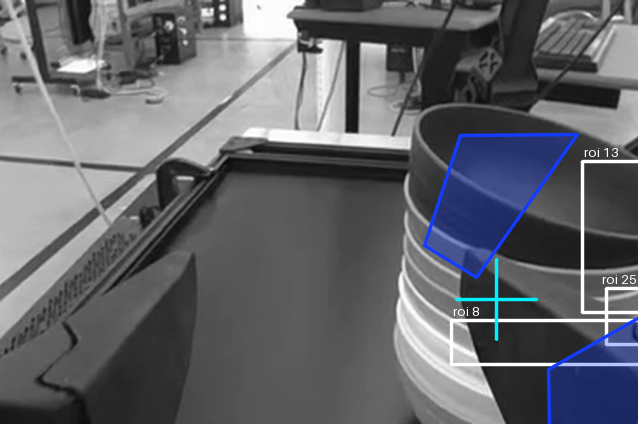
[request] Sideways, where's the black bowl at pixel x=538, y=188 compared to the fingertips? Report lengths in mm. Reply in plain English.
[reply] Centering the tool tip on the black bowl at pixel x=538, y=188 calls for a sideways translation of 159 mm to the right.
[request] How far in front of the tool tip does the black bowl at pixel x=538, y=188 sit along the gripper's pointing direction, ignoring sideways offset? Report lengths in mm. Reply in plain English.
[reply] Only counting the approach direction, the black bowl at pixel x=538, y=188 is forward of the fingertip plane by 250 mm.
